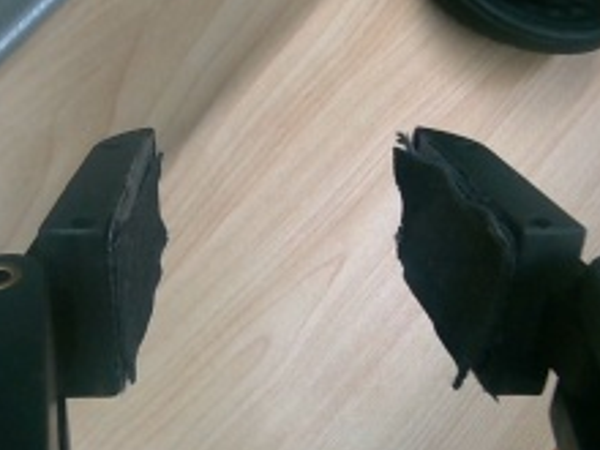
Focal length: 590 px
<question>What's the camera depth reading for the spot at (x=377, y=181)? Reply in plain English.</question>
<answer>Roughly 27 centimeters.</answer>
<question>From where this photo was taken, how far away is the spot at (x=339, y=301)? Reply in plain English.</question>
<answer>26 centimeters or so.</answer>
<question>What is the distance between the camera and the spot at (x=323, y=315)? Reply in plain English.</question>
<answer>26 centimeters from the camera.</answer>
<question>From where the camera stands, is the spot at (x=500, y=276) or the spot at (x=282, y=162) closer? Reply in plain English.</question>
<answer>Going with the spot at (x=500, y=276).</answer>
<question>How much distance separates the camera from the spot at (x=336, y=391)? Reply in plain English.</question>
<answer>26 centimeters, roughly.</answer>
